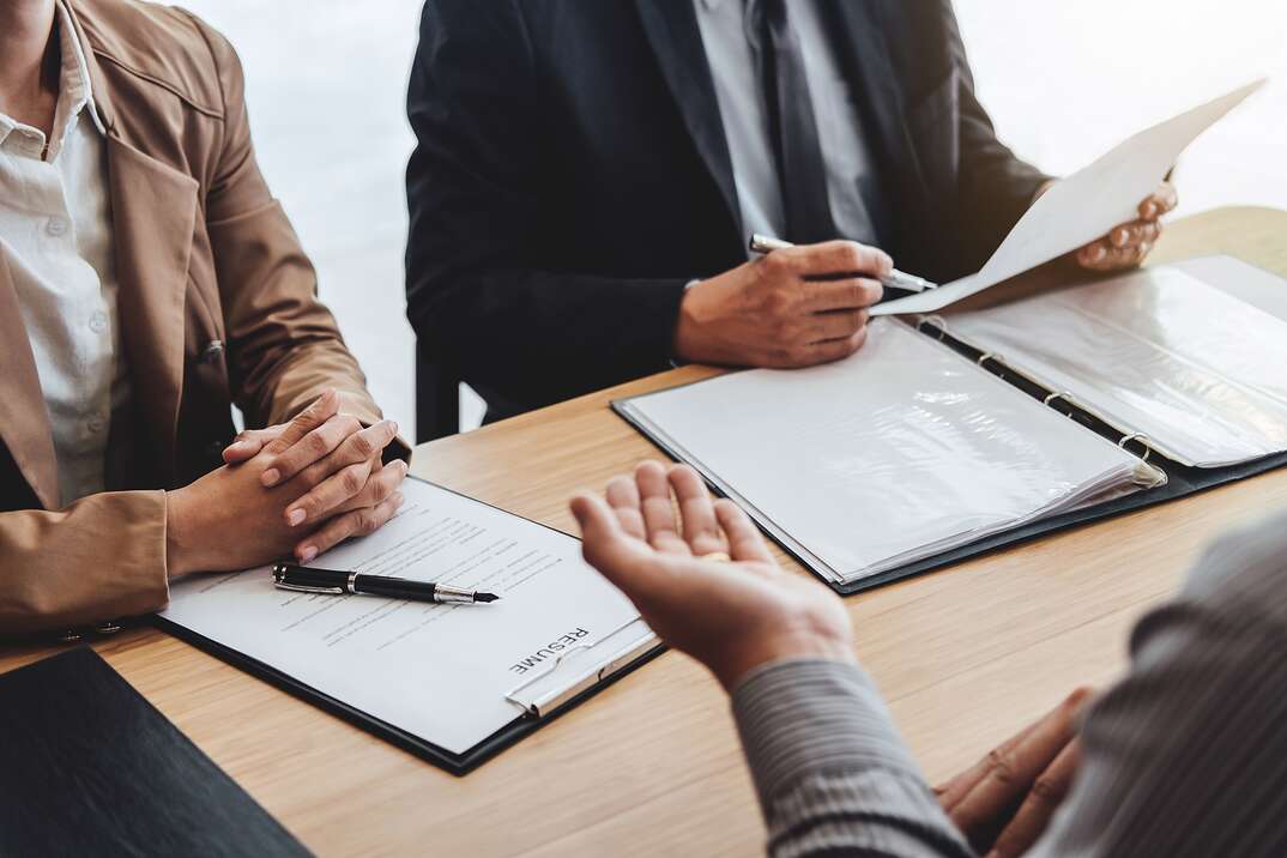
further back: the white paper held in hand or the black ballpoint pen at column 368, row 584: The white paper held in hand
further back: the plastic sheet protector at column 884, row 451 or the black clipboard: The plastic sheet protector
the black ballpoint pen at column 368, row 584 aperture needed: 1.0 centimeters
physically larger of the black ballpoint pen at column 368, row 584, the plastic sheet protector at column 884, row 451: The plastic sheet protector
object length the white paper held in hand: 31.0 centimeters
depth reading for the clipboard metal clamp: 92.8 centimeters
